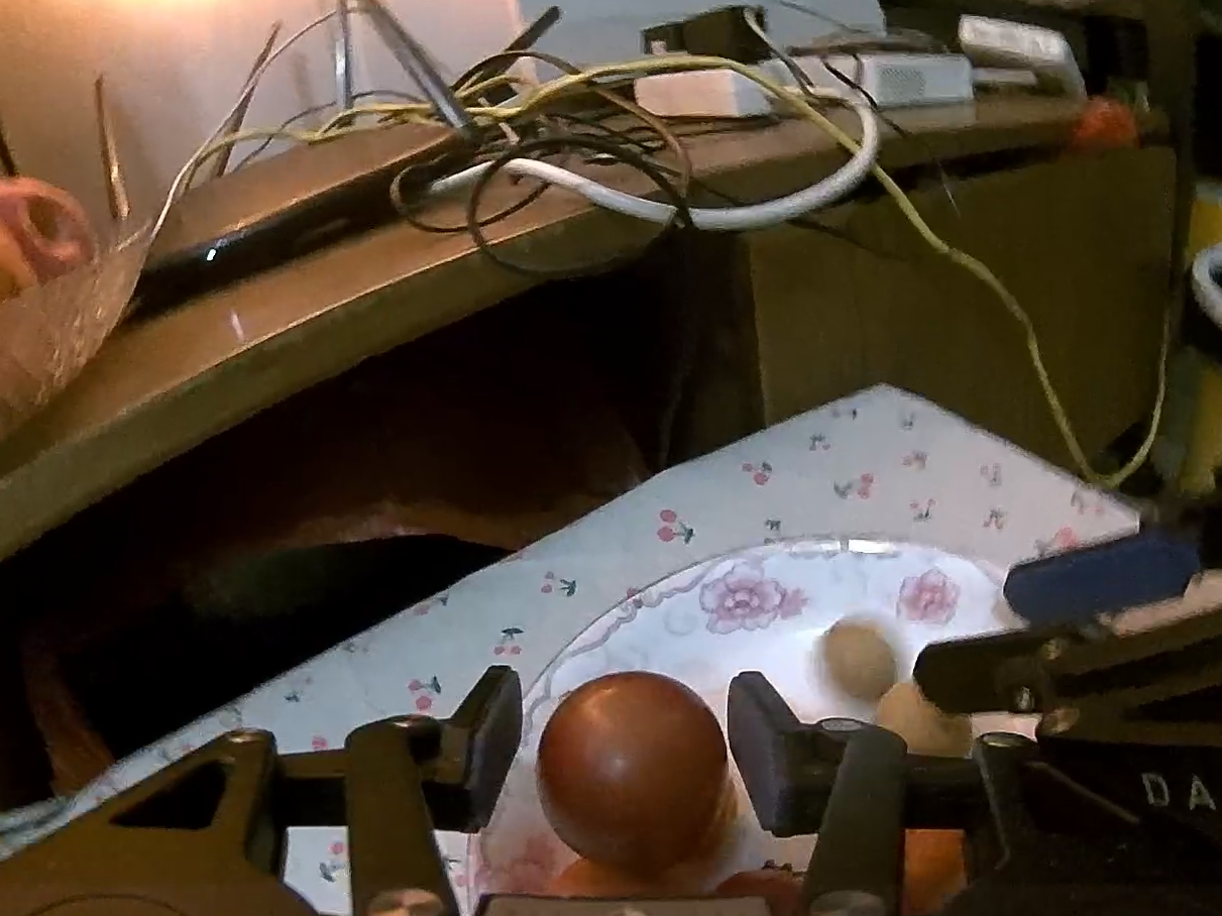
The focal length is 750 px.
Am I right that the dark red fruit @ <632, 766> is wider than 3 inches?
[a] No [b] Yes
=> a
